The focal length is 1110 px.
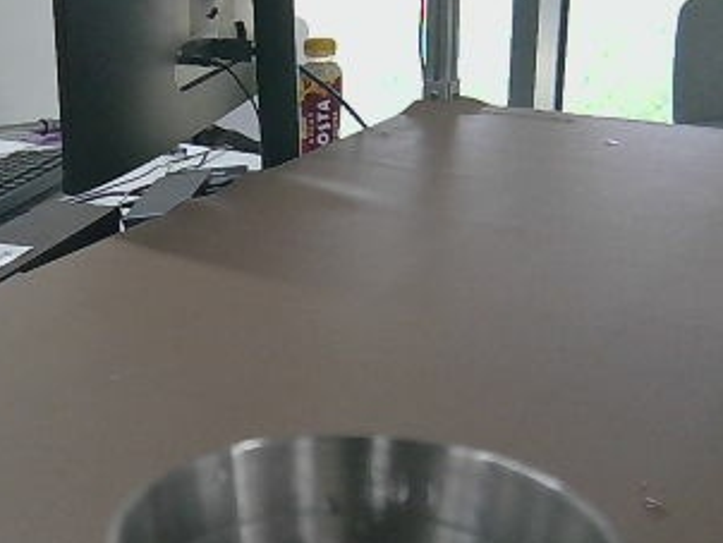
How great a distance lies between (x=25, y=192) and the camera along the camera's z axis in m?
1.269

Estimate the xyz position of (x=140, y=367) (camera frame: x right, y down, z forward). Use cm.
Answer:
(-13.4, 5.8, 66.6)

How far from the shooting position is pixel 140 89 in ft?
3.176

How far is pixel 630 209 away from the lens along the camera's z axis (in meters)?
0.958

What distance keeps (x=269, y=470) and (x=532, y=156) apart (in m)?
0.884

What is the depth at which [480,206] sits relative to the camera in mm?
966

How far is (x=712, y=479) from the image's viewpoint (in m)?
0.555

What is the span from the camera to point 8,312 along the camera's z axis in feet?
2.444

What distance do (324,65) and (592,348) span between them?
700mm

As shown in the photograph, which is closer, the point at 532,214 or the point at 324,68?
the point at 532,214

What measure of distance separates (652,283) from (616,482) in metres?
0.276

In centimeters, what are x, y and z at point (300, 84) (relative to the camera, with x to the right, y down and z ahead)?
(-6.8, -20.7, 123.8)

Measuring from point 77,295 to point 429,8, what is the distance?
0.666 metres

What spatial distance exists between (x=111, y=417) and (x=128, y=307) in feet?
0.524

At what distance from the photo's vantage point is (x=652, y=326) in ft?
2.381

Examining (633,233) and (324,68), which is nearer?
(633,233)

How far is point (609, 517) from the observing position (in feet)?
1.711

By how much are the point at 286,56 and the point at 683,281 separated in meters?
0.459

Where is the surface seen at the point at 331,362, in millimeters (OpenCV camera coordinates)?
(-18, 55, 673)

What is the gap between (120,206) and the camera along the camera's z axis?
112.8 cm
